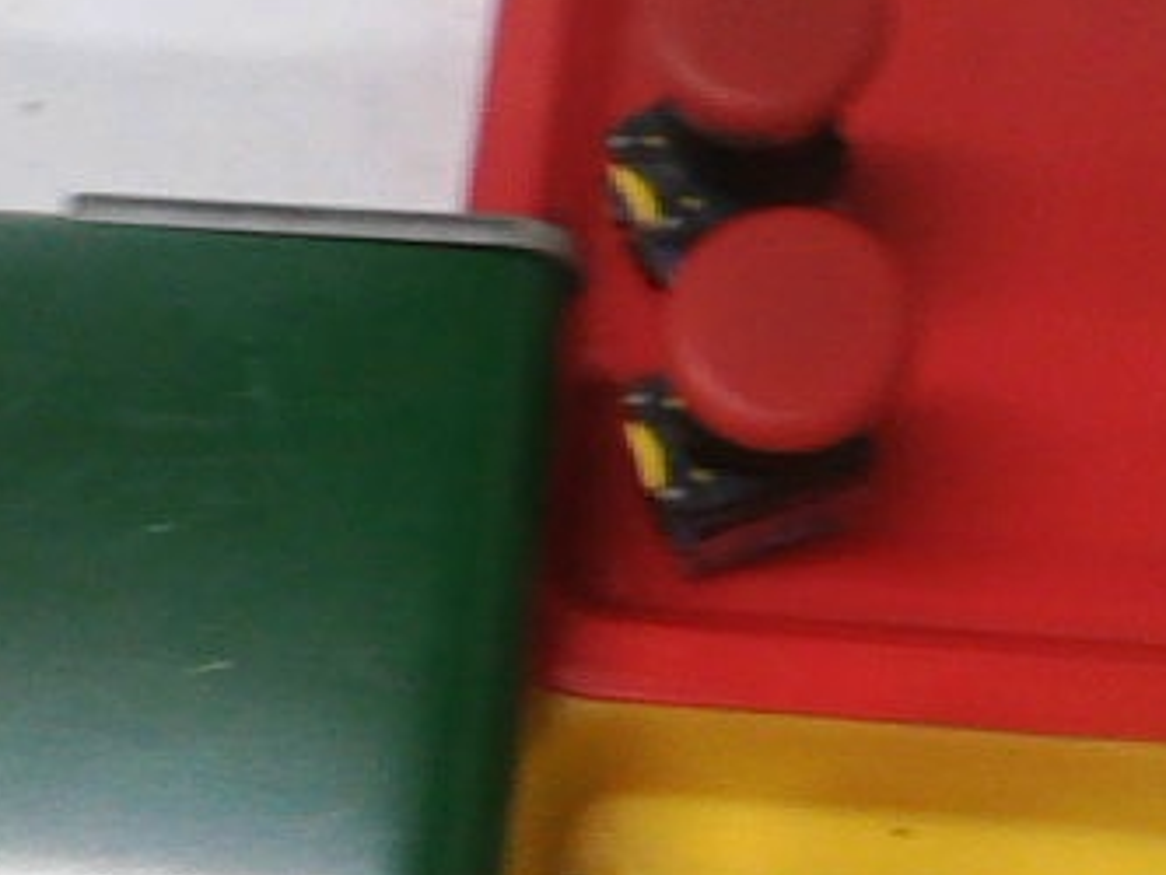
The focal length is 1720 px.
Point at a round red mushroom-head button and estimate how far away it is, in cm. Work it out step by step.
Location: (786, 313)
Edge pixels: (787, 208), (787, 449)
Span in the image = 449 − 208 = 241 px
Physical span ≈ 3.7 cm
Distance = focal length × physical span / span in the image = 1720 × 3.7 / 241 = 26.4 cm
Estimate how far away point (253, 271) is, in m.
0.265
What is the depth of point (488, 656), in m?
0.250
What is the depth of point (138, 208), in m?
0.269
